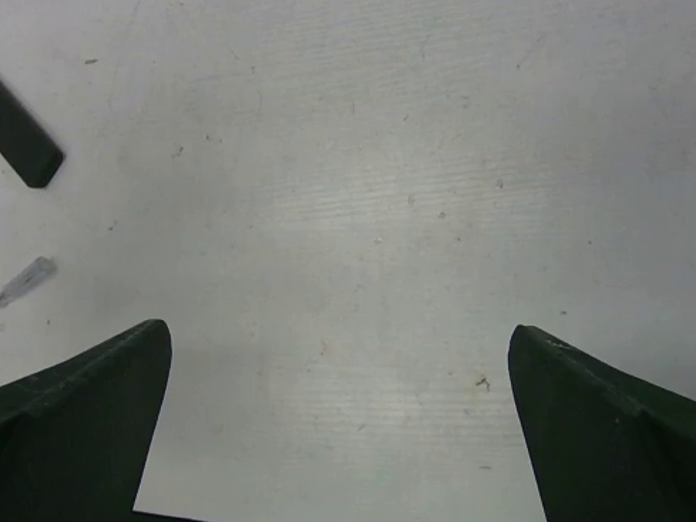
the spot at (668, 60) z distance from camera:
0.29 m
the spot at (511, 316) or the spot at (293, 377) farther away:
the spot at (293, 377)
the spot at (208, 138) camera range:
0.39 m
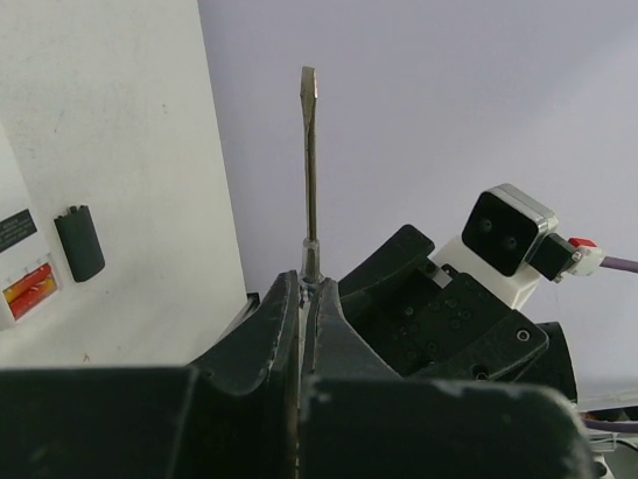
the spot at (525, 77) z distance from camera:
0.70 m
the spot at (614, 194) or the spot at (35, 184) farther away:
the spot at (614, 194)
the spot at (378, 7) camera range:
0.70 m
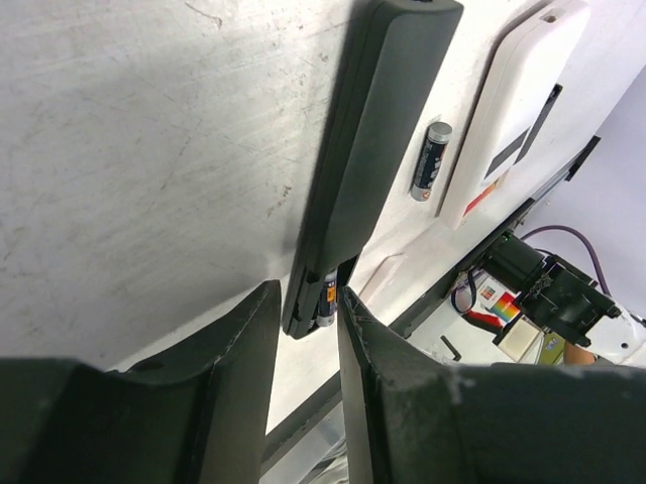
the spot at (624, 270) z distance from camera:
0.73 m
the spot at (552, 149) or the spot at (73, 155) farther away:
the spot at (552, 149)
the spot at (223, 32) camera range:
0.08 m
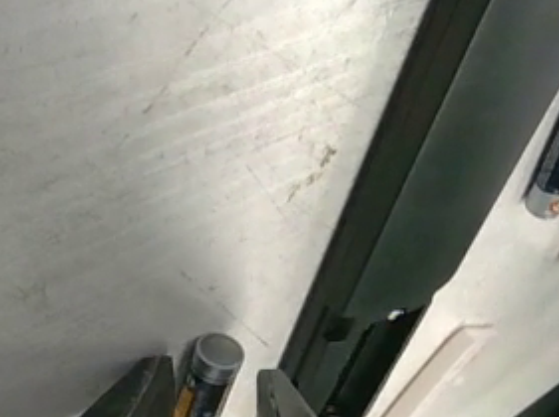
the spot at (4, 46) z distance from camera:
0.08 m
the spot at (241, 348) or the spot at (42, 286) farther away:
the spot at (241, 348)
the spot at (178, 414) camera range:
0.16 m
